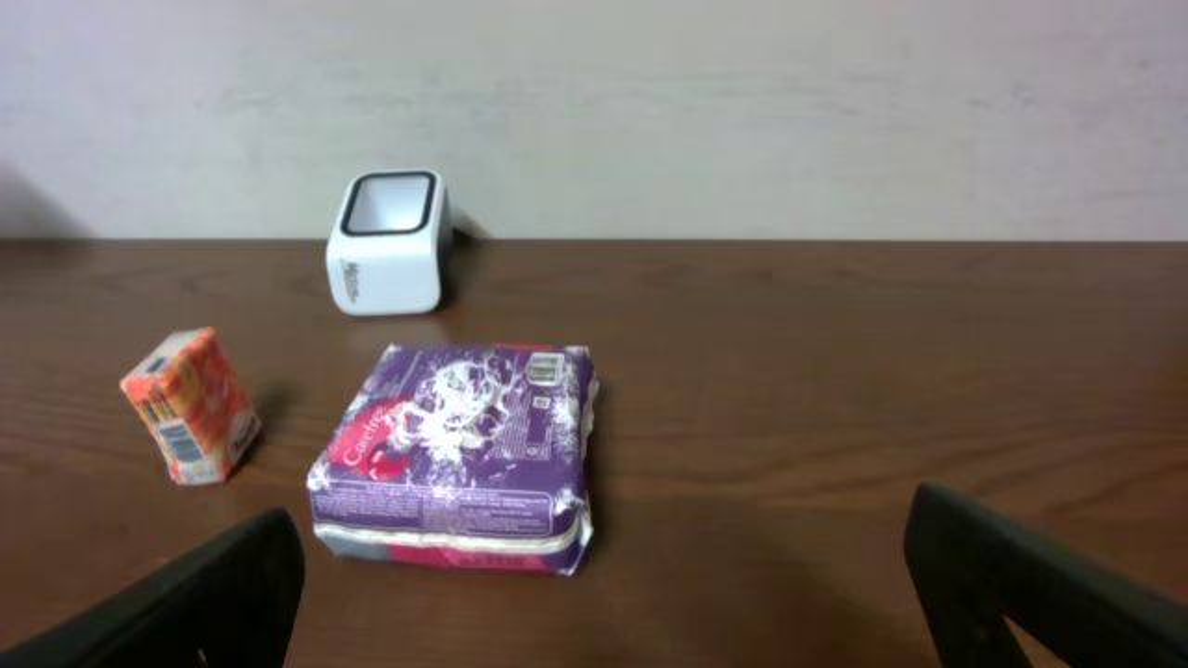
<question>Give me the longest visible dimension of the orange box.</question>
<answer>0.080 meters</answer>
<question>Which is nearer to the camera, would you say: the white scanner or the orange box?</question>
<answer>the orange box</answer>
